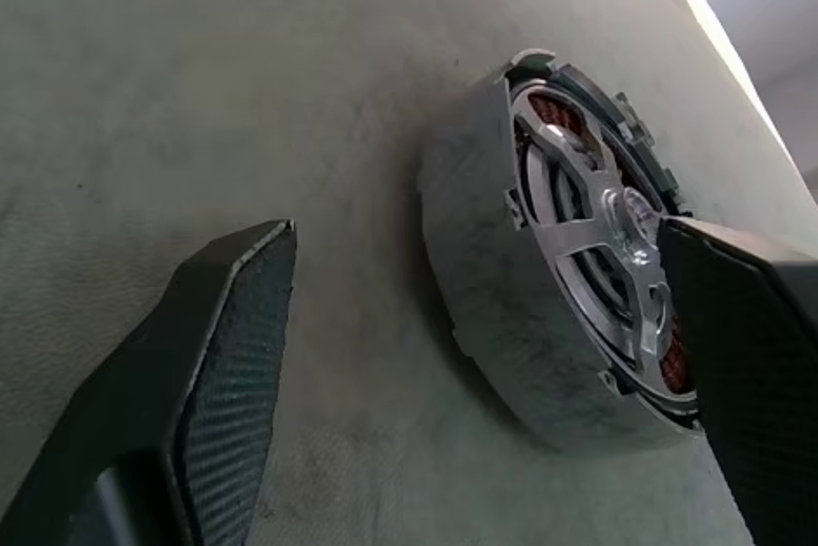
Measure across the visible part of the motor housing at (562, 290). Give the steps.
Real size ≈ 9.9 cm
Edge pixels: (536, 48), (581, 456)
Size in the image = √((581 − 536)² + (456 − 48)²) = 410 px
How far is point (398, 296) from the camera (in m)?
0.13
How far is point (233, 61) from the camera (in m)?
0.13
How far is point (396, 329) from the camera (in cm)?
12.9
